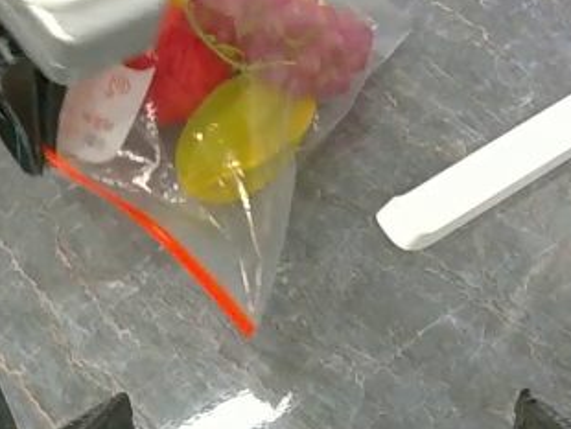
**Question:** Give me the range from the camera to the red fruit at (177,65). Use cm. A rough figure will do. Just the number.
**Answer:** 41

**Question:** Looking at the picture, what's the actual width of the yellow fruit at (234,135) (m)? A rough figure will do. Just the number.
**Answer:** 0.06

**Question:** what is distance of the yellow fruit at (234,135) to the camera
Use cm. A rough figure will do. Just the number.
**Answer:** 42

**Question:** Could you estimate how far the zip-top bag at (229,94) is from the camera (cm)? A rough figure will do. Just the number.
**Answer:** 42

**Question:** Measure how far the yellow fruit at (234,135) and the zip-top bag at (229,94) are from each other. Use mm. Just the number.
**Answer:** 24

